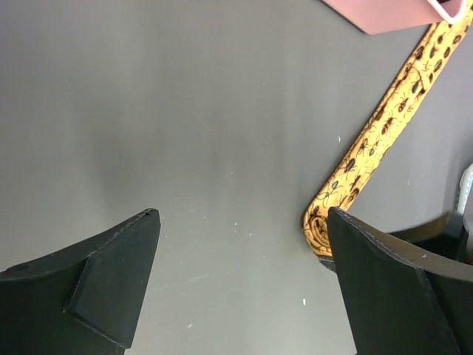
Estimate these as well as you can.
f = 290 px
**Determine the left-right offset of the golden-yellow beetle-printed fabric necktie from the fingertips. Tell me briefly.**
219 millimetres right, more or less.

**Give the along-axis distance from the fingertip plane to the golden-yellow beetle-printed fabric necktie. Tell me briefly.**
252 millimetres.

